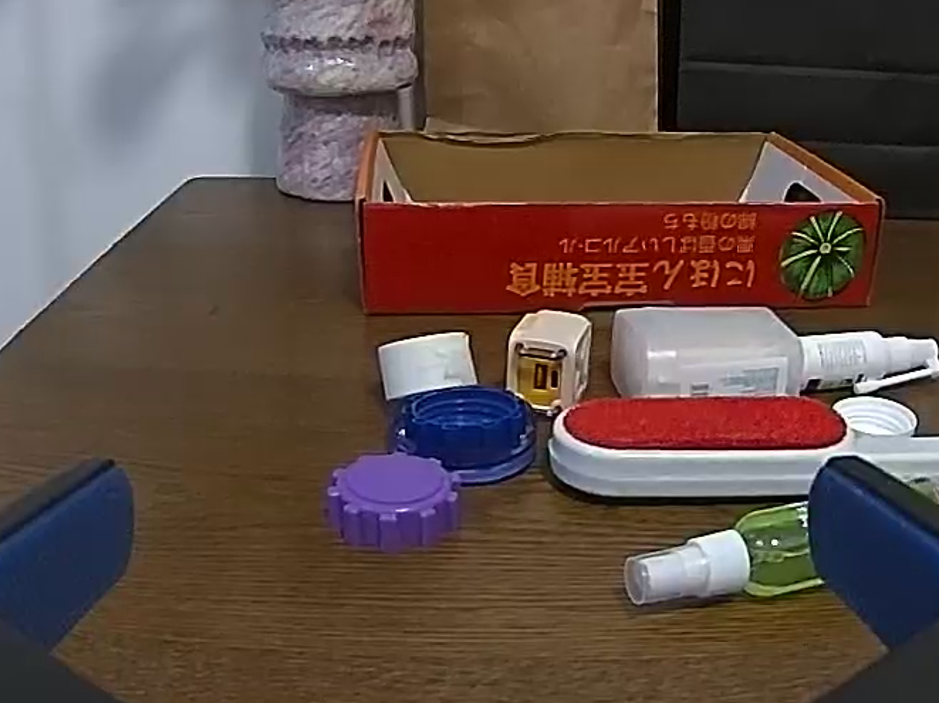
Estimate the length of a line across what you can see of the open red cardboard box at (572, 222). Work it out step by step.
Physical size ≈ 33.0 cm
Edges: (354, 222), (884, 222)
Apparent size = 884 − 354 = 530 px
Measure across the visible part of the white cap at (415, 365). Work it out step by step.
Physical size ≈ 4.3 cm
Edges: (381, 374), (471, 353)
Apparent size = √((471 − 381)² + (374 − 353)²) = 92 px
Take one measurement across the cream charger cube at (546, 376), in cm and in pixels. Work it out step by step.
Physical size ≈ 5.1 cm
Edges: (544, 413), (552, 310)
Apparent size = √((552 − 544)² + (413 − 310)²) = 103 px
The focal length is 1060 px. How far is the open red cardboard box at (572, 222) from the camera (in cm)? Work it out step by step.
Distance from the camera = focal length × physical size ÷ apparent size = 1060 × 33.0 ÷ 530 = 66.0 cm
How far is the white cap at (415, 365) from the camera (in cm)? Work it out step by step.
Distance from the camera = focal length × physical size ÷ apparent size = 1060 × 4.3 ÷ 92 = 49.5 cm
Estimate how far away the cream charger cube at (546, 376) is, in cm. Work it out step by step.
Distance from the camera = focal length × physical size ÷ apparent size = 1060 × 5.1 ÷ 103 = 52.5 cm
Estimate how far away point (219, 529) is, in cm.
40.1
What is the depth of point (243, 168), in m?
1.002
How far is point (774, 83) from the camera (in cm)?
84.9
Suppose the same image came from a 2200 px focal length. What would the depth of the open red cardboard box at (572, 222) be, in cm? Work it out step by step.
Distance from the camera = focal length × physical size ÷ apparent size = 2200 × 33.0 ÷ 530 = 137.0 cm
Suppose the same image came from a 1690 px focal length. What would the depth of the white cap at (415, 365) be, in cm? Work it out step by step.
Distance from the camera = focal length × physical size ÷ apparent size = 1690 × 4.3 ÷ 92 = 79.0 cm
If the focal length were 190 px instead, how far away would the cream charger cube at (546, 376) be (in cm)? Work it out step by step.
Distance from the camera = focal length × physical size ÷ apparent size = 190 × 5.1 ÷ 103 = 9.4 cm
